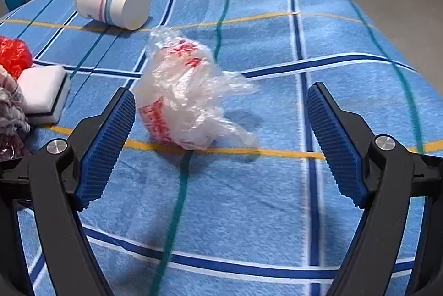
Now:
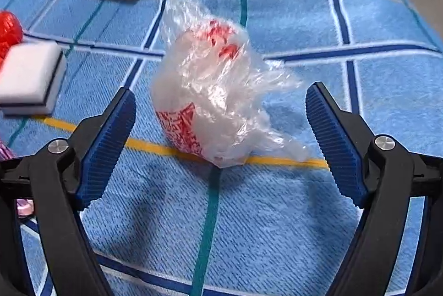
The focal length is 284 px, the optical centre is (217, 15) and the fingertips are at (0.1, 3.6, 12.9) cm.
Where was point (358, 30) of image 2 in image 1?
[310, 47]
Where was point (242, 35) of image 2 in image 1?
[205, 51]
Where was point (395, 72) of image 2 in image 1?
[343, 79]
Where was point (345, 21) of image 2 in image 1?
[300, 41]
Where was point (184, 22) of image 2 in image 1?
[163, 44]
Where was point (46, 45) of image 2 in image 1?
[53, 67]
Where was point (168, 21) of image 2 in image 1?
[152, 45]
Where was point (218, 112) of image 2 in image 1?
[179, 102]
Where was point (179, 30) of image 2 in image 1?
[158, 49]
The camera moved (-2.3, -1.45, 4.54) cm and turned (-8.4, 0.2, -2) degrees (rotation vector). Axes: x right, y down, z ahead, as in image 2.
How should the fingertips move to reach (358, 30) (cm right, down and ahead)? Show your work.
In image 1: (310, 47)
Lens distortion: too large to triangulate
Depth ≈ 18.8 cm
Right of the camera ≈ 10.2 cm
Down from the camera ≈ 1.1 cm
Offset = (right, down, depth) - fingertips = (10.2, 1.1, 18.8) - (0.1, 3.6, 12.9) = (10.1, -2.5, 5.9) cm
If I closed now, would that point be between the fingertips? no
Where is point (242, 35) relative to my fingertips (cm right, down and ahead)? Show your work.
In image 1: (205, 51)
Lens distortion: small
With the camera's turn undone = (205, 51) rotated by (8.4, -0.2, 2) degrees = (204, 9)
Parallax in x = 204 - 242 = -38 px
Pixels from centre = 204 - 217 = -13 px
Depth = (focal length · move right - pixels from centre · move ahead) / parallax = (284 · (-2.3) - (-13) · 4.54) / (-38) = (-653.2 - (-59.02)) / (-38) = -594.18 / (-38) = 15.6 cm
Right of the camera = (x - centre x) · depth / focal length = (242 - 217) · 15.6 / 284 = 1.4 cm
Down from the camera = (y - centre y) · depth / focal length = (35 - 15) · 15.6 / 284 = 1.1 cm
Offset = (right, down, depth) - fingertips = (1.4, 1.1, 15.6) - (0.1, 3.6, 12.9) = (1.3, -2.5, 2.7) cm
If I closed now, would that point be between the fingertips? no
